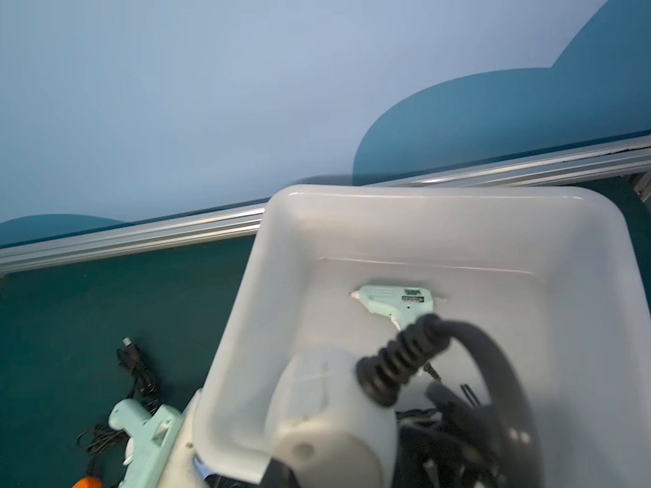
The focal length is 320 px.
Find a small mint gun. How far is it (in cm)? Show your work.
Location: (394, 300)
Edge pixels: (363, 305), (433, 309)
Size in the image = sqrt((433 - 363)^2 + (309 - 305)^2) = 70 px
True size: about 9.1 cm
Depth = focal length * true size / size in the image = 320 * 9.1 / 70 = 41.6 cm
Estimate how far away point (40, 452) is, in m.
0.463
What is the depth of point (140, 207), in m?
0.521
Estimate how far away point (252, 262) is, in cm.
39.3
